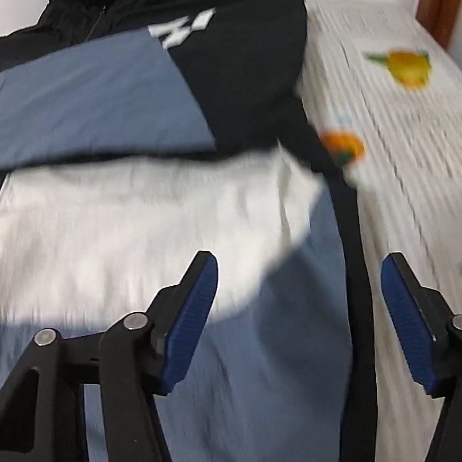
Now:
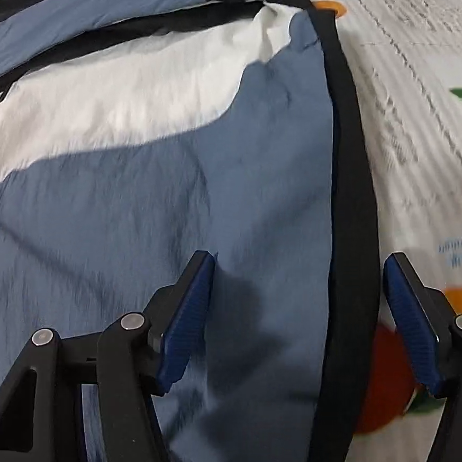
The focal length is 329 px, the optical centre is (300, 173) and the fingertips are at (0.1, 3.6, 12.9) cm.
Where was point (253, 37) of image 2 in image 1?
[270, 212]
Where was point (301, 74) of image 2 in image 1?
[322, 288]
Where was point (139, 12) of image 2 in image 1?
[142, 146]
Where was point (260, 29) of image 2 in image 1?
[277, 200]
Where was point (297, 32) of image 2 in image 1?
[318, 223]
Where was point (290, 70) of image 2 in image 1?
[310, 278]
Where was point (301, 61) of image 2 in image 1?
[322, 270]
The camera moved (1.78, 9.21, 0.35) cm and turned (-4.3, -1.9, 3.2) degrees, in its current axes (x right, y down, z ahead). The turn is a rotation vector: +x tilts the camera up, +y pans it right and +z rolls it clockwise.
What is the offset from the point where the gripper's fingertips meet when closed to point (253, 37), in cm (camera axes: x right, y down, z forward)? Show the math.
Match in image 1: (270, 212)
Lens distortion: noticeable, but triangulation still works here
With the camera's turn undone = (270, 212) rotated by (4.3, 1.9, -3.2) degrees = (283, 188)
Shift in y = 188 - 37 = 151 px
Pixels from centre = 188 - 173 = 15 px
Depth = (focal length * move down - pixels from centre * move ahead) / shift = (329 * 9.21 - 15 * 0.35) / 151 = (3030.09 - 5.25) / 151 = 3024.84 / 151 = 20.0 cm
Right of the camera ~ -3.1 cm
Down from the camera ~ -8.9 cm
Offset = (right, down, depth) - fingertips = (-3.1, -8.9, 20.0) - (0.1, 3.6, 12.9) = (-3.2, -12.5, 7.1) cm
Between the fingers? no
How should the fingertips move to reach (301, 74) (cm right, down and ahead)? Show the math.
Match in image 1: (322, 288)
Lens distortion: small
With the camera's turn undone = (322, 288) rotated by (4.3, 1.9, -3.2) degrees = (338, 260)
Shift in y = 260 - 74 = 186 px
Pixels from centre = 260 - 173 = 87 px
Depth = (focal length * move down - pixels from centre * move ahead) / shift = (329 * 9.21 - 87 * 0.35) / 186 = (3030.09 - 30.45) / 186 = 2999.64 / 186 = 16.1 cm
Right of the camera ~ 0.1 cm
Down from the camera ~ -5.0 cm
Offset = (right, down, depth) - fingertips = (0.1, -5.0, 16.1) - (0.1, 3.6, 12.9) = (0.0, -8.6, 3.2) cm
Between the fingers? no
